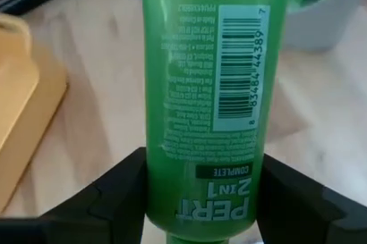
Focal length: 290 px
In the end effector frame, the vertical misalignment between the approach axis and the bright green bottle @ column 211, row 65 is 0.04 m up.
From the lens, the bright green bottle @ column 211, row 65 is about 0.07 m away.
